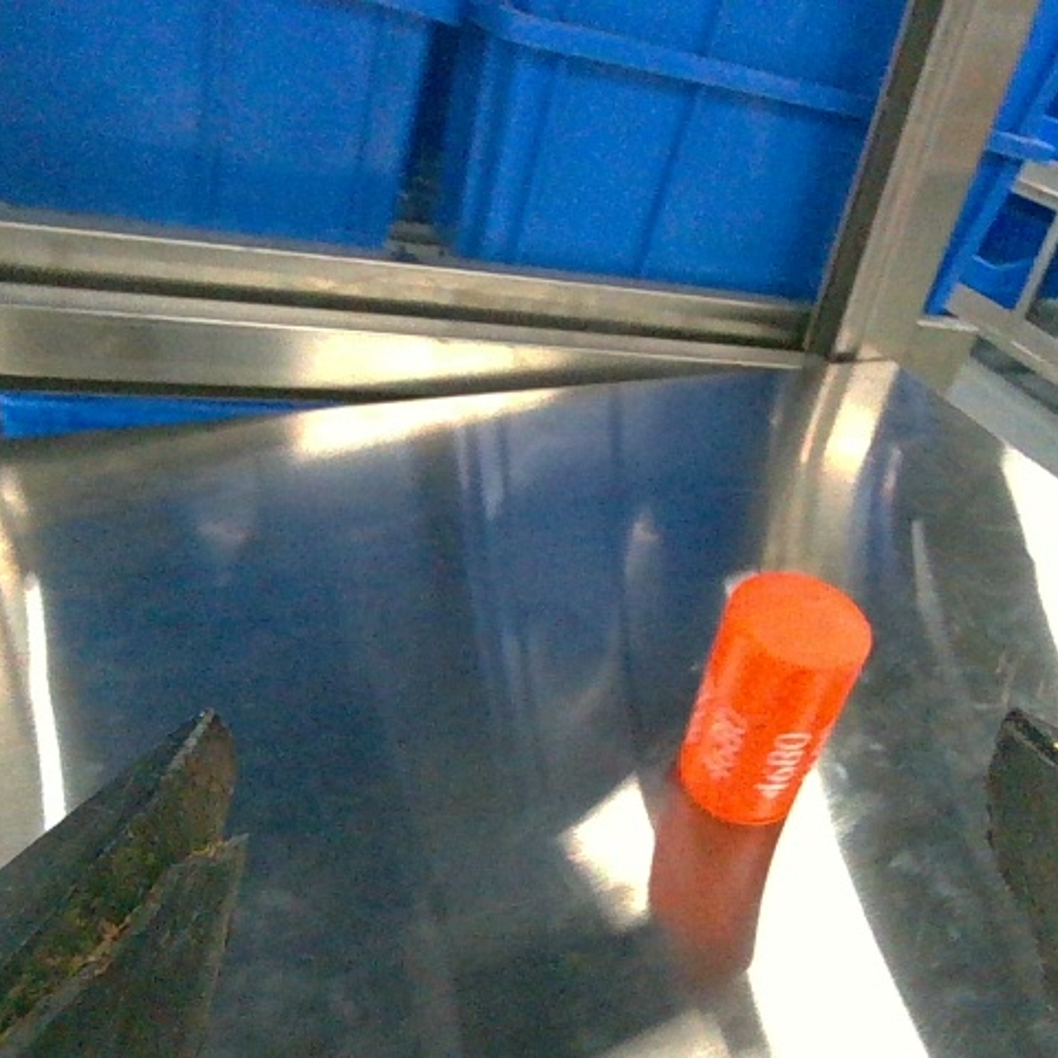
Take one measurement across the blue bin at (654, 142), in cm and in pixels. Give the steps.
True size ≈ 15.2 cm
Edge pixels: (626, 276), (674, 50)
Size in the image = √((674 − 626)² + (276 − 50)²) = 231 px
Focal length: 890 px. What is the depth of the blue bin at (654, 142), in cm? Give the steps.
Distance = focal length × true size / size in the image = 890 × 15.2 / 231 = 58.6 cm
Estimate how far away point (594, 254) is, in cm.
63.7
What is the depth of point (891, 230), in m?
0.605
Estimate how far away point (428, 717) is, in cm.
35.5
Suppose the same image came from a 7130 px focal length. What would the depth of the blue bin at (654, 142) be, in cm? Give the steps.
Distance = focal length × true size / size in the image = 7130 × 15.2 / 231 = 469.2 cm
